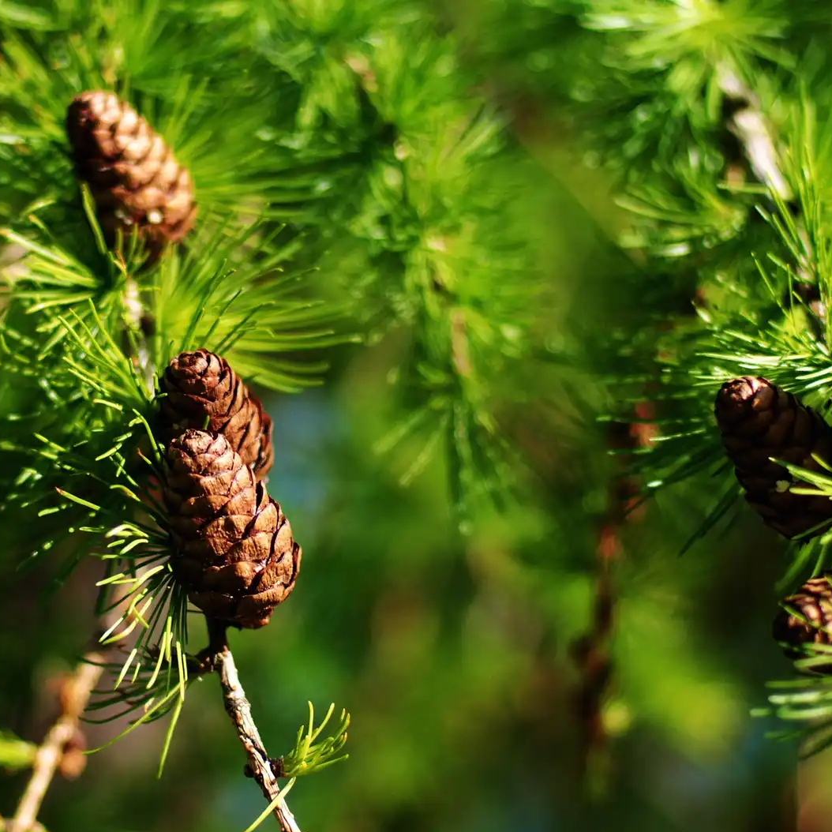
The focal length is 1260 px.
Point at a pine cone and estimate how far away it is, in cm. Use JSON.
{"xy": [226, 533], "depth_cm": 19.2}
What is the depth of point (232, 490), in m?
0.19
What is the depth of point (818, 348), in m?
0.22
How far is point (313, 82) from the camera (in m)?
0.30
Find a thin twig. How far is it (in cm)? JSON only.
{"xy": [606, 592], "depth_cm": 30.2}
